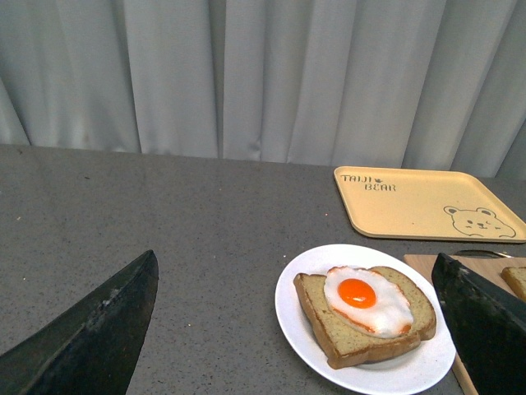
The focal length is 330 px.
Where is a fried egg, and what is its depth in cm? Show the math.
Location: (371, 304)
Edges: (324, 287), (412, 317)
Size in the image = sqrt((412 - 324)^2 + (317 - 287)^2) = 93 px
Physical size ≈ 9.4 cm
Depth = focal length * physical size / size in the image = 330 * 9.4 / 93 = 33.4 cm
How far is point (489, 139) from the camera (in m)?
0.70
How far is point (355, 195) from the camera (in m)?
0.64
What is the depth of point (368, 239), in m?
0.53
